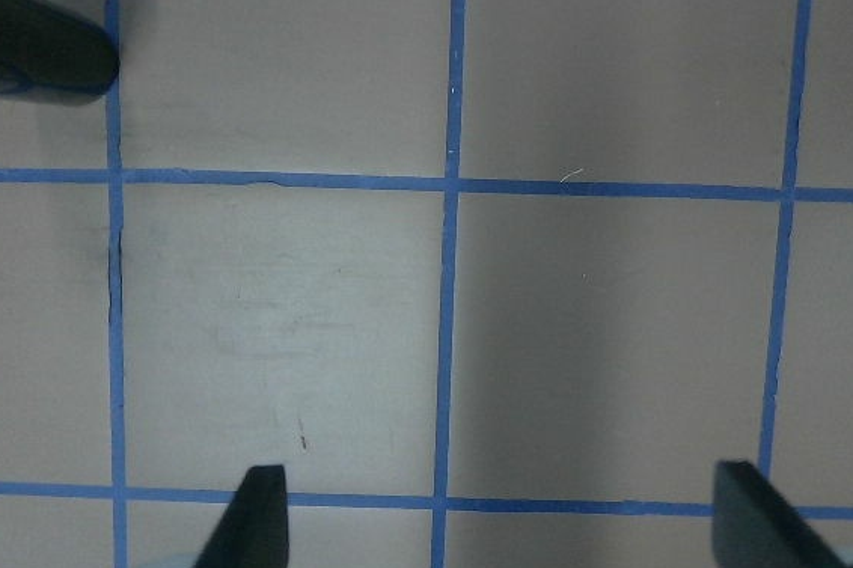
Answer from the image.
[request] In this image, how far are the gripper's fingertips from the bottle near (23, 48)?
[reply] ~36.6 centimeters
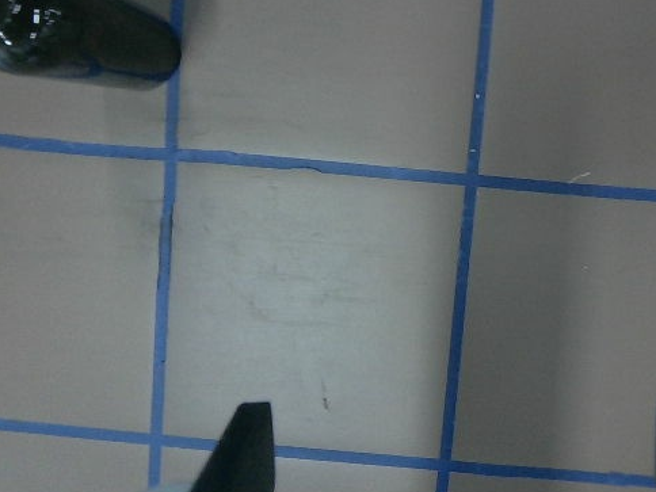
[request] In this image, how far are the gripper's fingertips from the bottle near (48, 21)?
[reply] ~31.0 centimeters
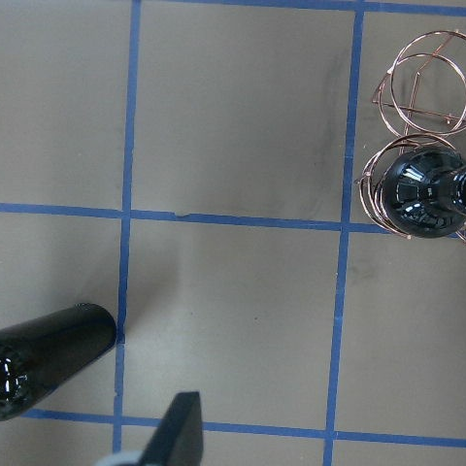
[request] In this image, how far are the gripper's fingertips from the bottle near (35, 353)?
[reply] ~31.2 centimeters
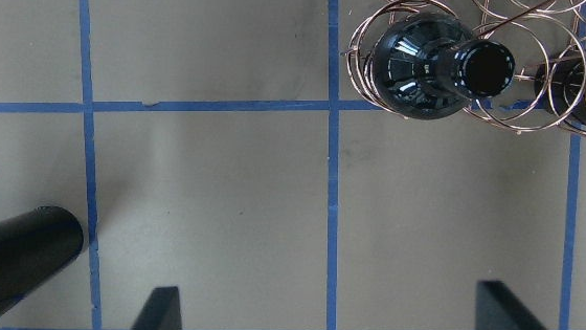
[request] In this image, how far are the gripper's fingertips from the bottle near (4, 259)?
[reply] ~31.5 centimeters
